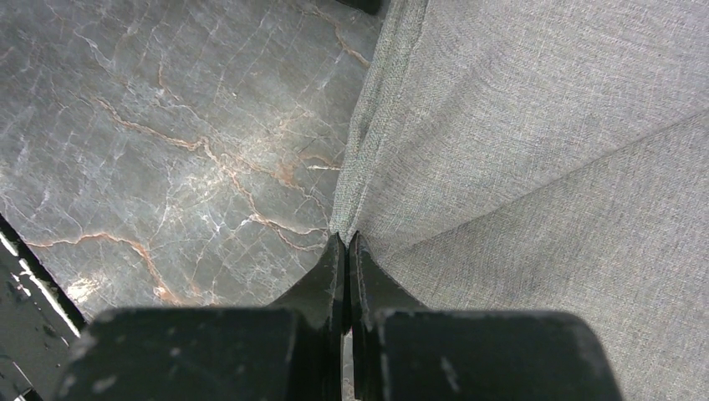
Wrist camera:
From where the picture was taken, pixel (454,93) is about 18 cm away.
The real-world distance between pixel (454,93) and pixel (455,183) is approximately 5 cm.
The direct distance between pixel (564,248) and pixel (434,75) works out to 11 cm.
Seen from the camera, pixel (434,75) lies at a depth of 18 cm.
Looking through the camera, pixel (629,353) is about 19 cm away.
